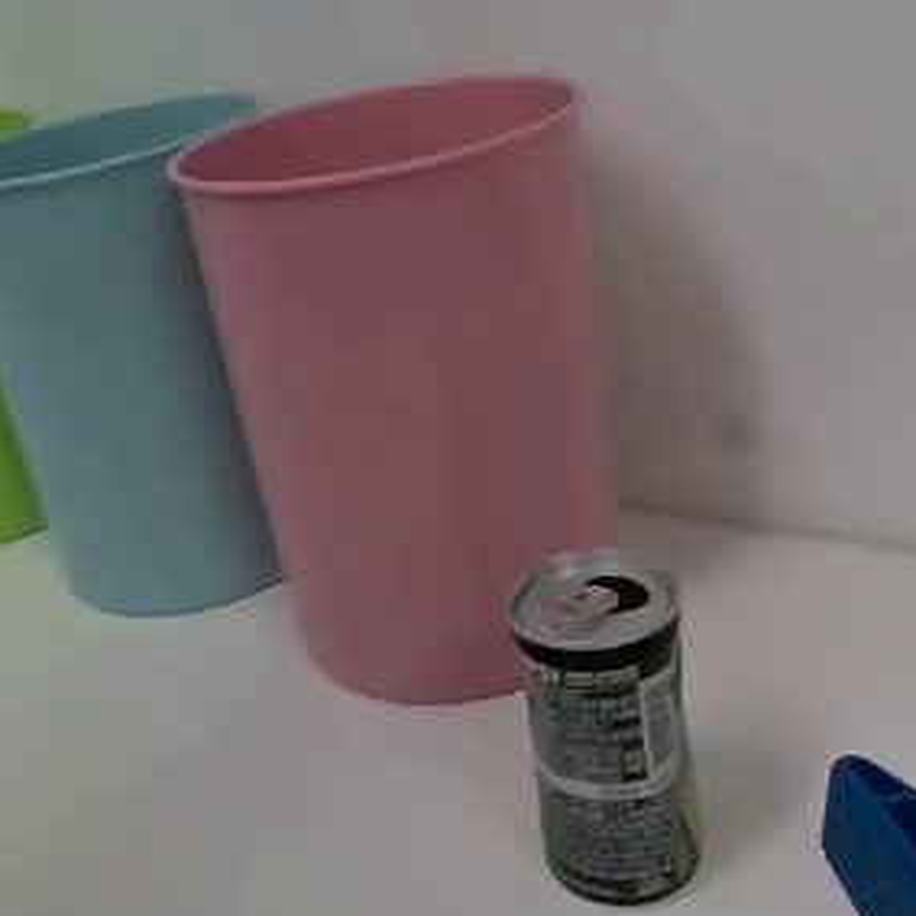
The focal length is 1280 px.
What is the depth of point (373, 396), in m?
0.467
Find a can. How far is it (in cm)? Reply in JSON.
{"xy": [600, 652], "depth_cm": 36.1}
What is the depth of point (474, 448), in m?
0.477
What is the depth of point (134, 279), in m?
0.555
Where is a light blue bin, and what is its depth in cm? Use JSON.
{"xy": [82, 270], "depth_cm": 55.1}
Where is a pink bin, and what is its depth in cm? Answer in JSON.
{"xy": [409, 335], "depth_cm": 45.5}
